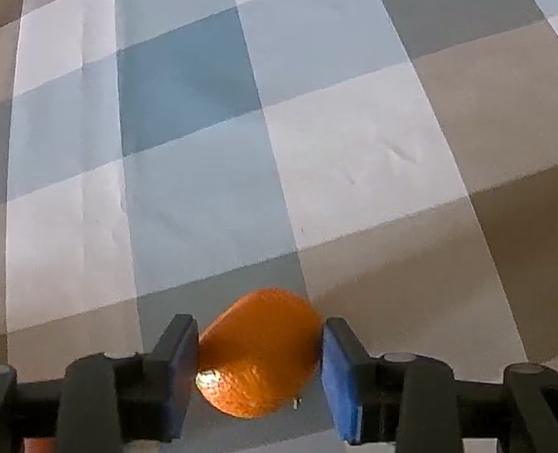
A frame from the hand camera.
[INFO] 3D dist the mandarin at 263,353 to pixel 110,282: 4 inches
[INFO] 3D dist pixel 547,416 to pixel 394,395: 1 inch
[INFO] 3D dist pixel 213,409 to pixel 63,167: 5 inches
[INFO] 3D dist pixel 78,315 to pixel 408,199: 5 inches
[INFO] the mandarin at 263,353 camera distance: 5 inches
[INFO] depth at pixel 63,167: 10 inches
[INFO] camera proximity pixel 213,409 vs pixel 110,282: pixel 213,409
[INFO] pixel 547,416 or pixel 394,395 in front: pixel 547,416
